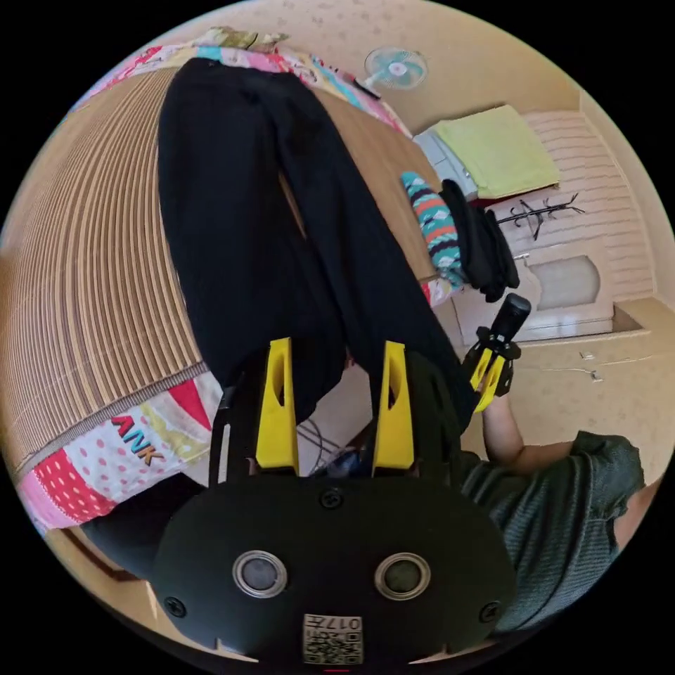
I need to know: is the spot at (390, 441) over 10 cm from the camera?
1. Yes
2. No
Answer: 2.
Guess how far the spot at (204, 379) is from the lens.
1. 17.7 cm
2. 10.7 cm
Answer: 1.
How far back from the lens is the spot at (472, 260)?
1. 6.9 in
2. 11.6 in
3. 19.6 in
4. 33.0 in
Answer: 3.
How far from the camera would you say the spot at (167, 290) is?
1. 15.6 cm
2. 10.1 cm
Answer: 1.
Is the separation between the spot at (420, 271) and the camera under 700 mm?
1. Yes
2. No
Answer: 1.
